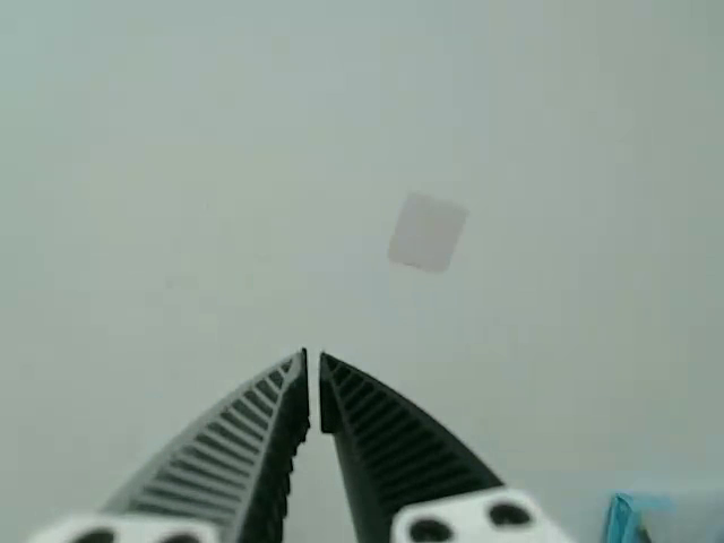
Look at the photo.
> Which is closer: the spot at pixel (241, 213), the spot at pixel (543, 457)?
the spot at pixel (241, 213)
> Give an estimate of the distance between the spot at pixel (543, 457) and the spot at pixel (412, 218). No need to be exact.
approximately 270 millimeters
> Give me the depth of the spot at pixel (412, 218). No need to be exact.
approximately 405 millimeters
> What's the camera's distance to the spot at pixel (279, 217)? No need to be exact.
approximately 384 millimeters
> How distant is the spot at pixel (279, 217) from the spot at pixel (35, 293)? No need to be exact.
approximately 175 millimeters
